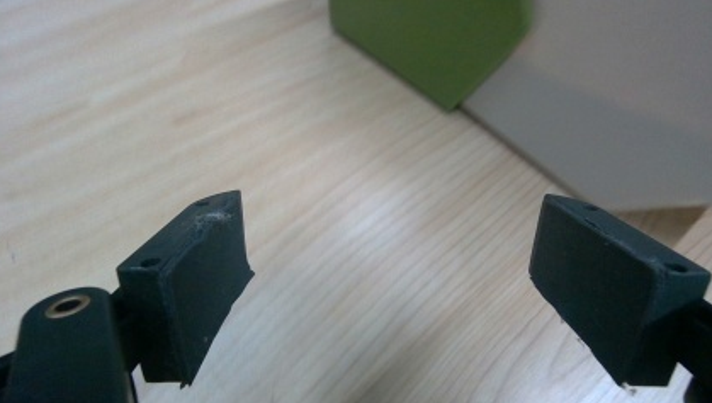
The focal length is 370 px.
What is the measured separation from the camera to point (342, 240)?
174mm

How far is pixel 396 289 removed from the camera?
0.525 feet

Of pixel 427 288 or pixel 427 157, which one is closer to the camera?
pixel 427 288

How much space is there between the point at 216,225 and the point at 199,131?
0.505ft

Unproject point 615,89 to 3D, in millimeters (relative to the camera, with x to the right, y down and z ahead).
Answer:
(101, -44, 143)

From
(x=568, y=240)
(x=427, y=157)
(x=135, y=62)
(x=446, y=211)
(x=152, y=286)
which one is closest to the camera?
(x=152, y=286)

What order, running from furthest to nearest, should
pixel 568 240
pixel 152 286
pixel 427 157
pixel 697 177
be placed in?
pixel 427 157, pixel 697 177, pixel 568 240, pixel 152 286

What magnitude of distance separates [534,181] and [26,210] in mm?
262

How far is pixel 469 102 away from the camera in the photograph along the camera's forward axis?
20.9 centimetres

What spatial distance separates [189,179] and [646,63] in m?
0.207

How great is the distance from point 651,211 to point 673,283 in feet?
0.481

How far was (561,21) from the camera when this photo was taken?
145mm

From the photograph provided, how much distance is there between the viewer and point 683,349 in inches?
2.56

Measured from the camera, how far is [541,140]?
7.26 inches

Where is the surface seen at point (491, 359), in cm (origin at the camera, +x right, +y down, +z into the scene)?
(5.3, 6.2, 14.3)

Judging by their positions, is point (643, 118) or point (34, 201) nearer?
point (643, 118)

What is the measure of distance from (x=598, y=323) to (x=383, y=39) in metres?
0.202

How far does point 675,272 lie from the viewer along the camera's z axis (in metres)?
0.063

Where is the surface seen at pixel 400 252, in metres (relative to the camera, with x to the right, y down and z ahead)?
(0.020, 0.024, 0.170)

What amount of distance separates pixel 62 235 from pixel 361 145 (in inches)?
6.17

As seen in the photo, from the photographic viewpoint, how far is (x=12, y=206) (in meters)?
0.187

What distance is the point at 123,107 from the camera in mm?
229

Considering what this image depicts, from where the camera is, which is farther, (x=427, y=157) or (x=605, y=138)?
(x=427, y=157)
